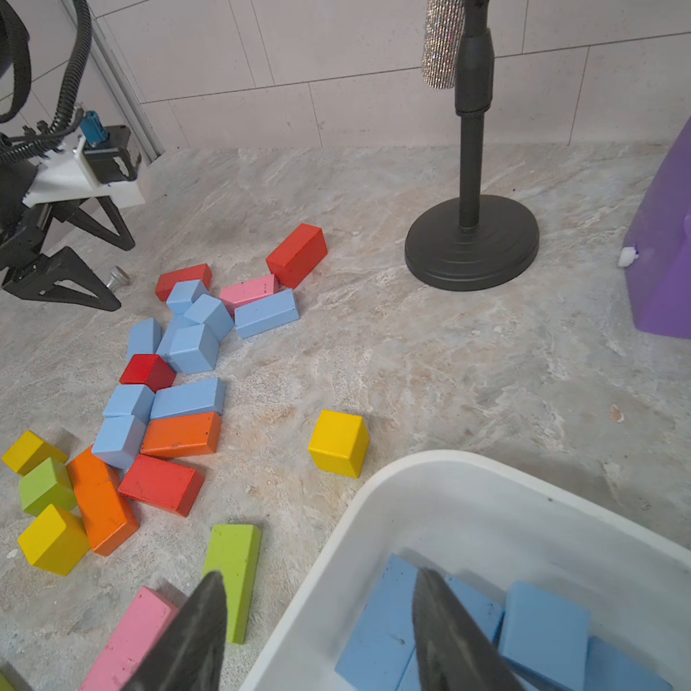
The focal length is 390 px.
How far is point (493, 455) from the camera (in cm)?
25.0
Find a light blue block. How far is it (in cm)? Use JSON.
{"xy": [268, 312], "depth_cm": 37.2}
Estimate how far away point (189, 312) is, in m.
0.38
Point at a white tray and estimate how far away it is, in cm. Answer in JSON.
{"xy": [464, 514], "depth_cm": 21.7}
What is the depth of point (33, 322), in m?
0.53
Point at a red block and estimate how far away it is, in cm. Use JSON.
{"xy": [303, 248], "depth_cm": 39.7}
